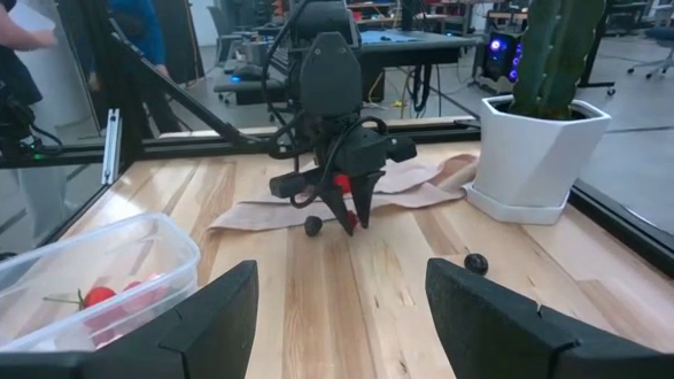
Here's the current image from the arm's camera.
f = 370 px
In the approach direction, what's the distance between the fingertips and the dark berry at column 312, row 224?
About 35.6 cm.
How far should you strafe to line up with the dark berry at column 312, row 224?
0.4 cm to the left.
